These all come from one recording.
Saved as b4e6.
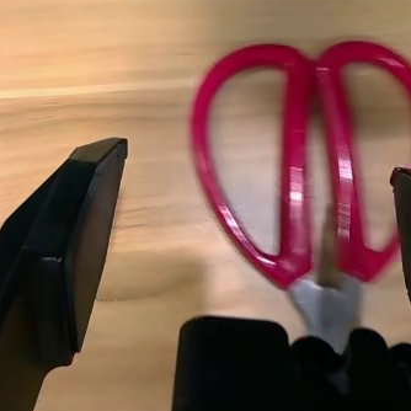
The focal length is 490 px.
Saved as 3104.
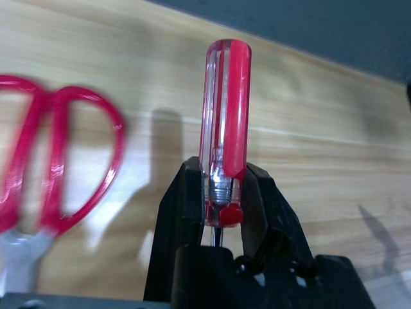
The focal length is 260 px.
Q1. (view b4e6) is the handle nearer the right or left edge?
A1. right

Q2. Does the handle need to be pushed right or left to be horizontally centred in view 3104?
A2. right

